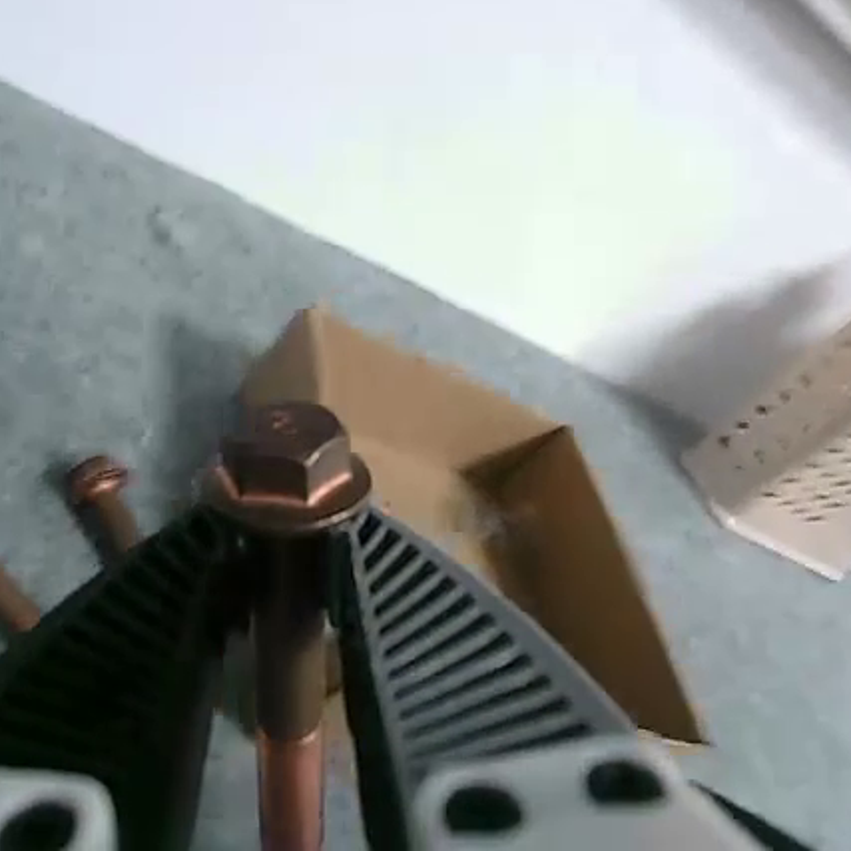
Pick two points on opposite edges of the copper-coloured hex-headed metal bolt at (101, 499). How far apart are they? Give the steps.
True size ≈ 3.0 cm
Edges: (94, 457), (110, 549)
Apparent size = √((110 − 94)² + (549 − 457)²) = 93 px
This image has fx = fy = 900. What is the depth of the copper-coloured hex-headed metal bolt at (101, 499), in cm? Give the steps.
Depth = focal length × true size / apparent size = 900 × 3.0 / 93 = 29.0 cm
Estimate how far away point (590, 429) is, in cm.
59.9
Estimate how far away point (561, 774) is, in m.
0.074
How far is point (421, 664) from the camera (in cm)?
9.3
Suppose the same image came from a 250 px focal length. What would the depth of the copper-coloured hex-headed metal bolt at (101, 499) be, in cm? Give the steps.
Depth = focal length × true size / apparent size = 250 × 3.0 / 93 = 8.1 cm
